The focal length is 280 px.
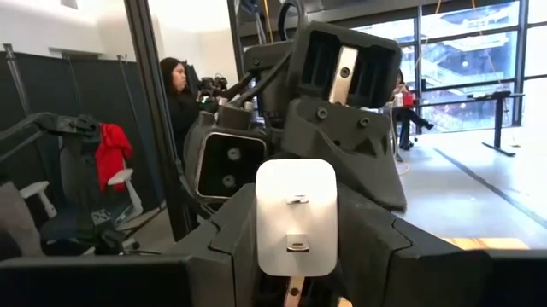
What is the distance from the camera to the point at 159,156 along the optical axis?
0.60 metres

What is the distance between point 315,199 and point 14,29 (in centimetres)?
353.8

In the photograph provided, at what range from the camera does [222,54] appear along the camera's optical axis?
11.134ft

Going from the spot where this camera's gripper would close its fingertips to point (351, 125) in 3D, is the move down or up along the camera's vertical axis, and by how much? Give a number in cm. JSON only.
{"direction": "up", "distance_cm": 3.2}

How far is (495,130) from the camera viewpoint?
3.61m

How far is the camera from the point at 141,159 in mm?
3079

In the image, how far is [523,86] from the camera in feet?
11.74

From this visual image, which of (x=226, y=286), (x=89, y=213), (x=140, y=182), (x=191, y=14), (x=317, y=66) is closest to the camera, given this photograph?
(x=226, y=286)

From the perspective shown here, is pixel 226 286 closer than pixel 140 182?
Yes

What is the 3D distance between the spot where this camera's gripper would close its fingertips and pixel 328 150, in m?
0.03

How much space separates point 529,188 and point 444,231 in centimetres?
110.2

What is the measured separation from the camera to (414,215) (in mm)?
2273

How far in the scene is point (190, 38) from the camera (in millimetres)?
3404

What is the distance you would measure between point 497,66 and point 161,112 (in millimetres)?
4516

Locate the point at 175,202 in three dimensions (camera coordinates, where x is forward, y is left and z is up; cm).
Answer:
(61.6, 21.2, -11.4)

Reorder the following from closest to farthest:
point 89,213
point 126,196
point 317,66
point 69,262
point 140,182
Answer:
point 69,262
point 317,66
point 89,213
point 126,196
point 140,182

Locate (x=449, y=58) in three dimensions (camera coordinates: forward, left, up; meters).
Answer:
(3.691, -2.382, 1.239)

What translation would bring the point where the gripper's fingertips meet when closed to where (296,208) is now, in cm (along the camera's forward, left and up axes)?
(-1.4, 0.2, -0.1)

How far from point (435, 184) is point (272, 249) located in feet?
10.27

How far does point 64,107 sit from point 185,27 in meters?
1.69

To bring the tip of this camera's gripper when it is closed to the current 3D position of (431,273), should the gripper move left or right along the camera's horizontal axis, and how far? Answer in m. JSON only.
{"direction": "right", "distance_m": 0.018}

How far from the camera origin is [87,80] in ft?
8.56

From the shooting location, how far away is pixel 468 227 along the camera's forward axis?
6.601ft

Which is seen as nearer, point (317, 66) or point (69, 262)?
point (69, 262)

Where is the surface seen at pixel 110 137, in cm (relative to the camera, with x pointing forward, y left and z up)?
(211.4, 122.7, 10.1)

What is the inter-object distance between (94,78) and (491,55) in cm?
471.0

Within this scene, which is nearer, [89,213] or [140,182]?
[89,213]
